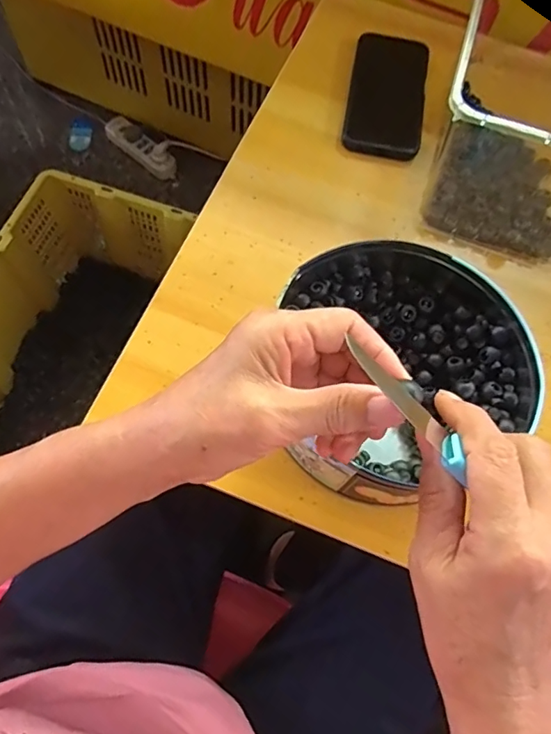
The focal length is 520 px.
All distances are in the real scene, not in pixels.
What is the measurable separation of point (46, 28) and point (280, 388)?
3.718ft

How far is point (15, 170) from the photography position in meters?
1.137

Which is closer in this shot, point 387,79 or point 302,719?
point 302,719

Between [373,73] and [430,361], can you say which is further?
[373,73]

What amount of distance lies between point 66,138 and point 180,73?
1.073 feet

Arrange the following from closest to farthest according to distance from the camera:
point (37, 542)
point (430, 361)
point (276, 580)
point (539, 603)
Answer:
point (539, 603) → point (37, 542) → point (430, 361) → point (276, 580)

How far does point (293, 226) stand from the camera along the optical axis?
1.592 feet

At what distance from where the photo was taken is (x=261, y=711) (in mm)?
435

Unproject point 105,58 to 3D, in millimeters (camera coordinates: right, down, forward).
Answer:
(-339, -617, 1028)

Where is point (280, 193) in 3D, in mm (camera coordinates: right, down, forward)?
(4, -166, 493)

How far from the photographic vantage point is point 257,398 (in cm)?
22.5

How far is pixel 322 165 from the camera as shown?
0.510 metres

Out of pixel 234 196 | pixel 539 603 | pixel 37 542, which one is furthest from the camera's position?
pixel 234 196

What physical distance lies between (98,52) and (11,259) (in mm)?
507

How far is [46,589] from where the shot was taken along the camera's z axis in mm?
439

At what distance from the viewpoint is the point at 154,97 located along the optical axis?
1.069 m

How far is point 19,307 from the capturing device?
2.801 ft

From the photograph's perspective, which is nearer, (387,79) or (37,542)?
(37,542)

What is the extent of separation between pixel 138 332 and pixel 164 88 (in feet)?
2.671

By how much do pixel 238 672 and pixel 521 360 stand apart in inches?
15.23

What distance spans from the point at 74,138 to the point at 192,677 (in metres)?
1.129

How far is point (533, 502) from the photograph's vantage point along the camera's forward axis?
0.222 m

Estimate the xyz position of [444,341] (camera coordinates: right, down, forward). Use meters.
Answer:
(0.137, -0.021, 0.416)
